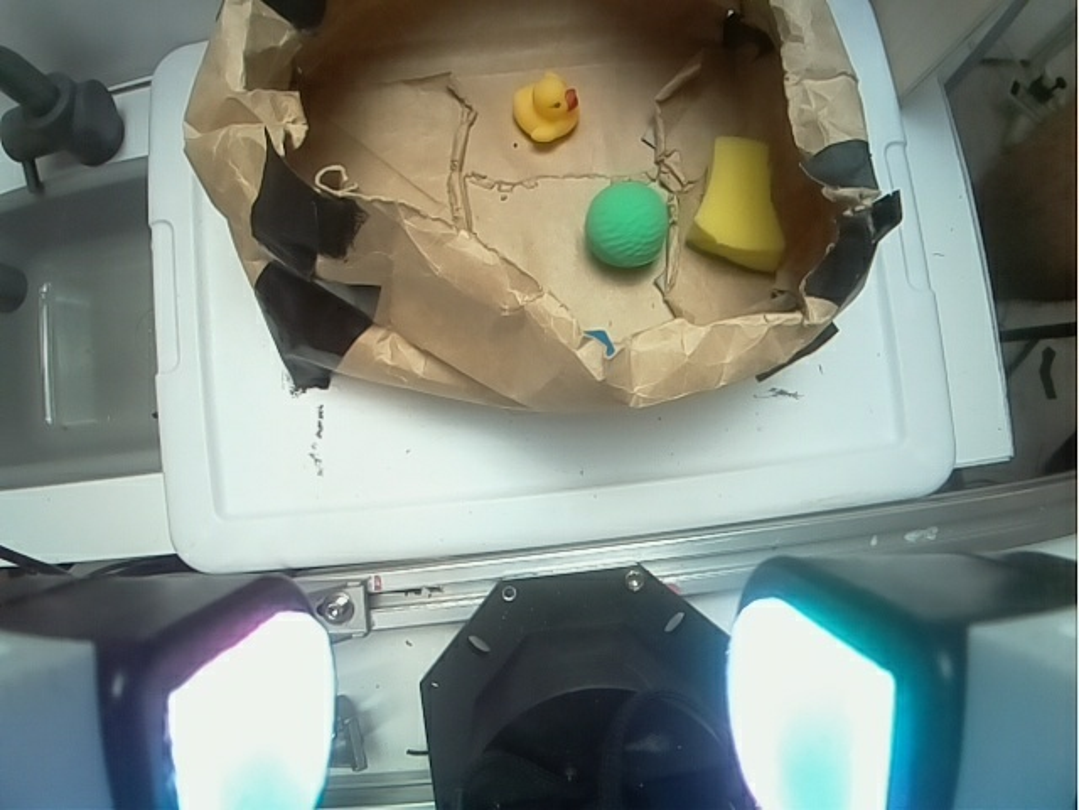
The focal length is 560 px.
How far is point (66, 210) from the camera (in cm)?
29.5
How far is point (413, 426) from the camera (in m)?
0.282
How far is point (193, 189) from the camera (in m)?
0.290
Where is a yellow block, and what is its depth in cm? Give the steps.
Position in the image: (735, 223)
Endpoints: (731, 259), (764, 144)
Apparent size = sqrt((764 - 731)^2 + (259 - 144)^2) = 120 px
Real size ≈ 5.7 cm
Depth = focal length * real size / apparent size = 560 * 5.7 / 120 = 26.6 cm
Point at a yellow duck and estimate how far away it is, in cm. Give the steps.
Position in the image: (545, 105)
Endpoints: (520, 125), (575, 93)
Apparent size = sqrt((575 - 520)^2 + (125 - 93)^2) = 64 px
Real size ≈ 3.2 cm
Depth = focal length * real size / apparent size = 560 * 3.2 / 64 = 28.0 cm
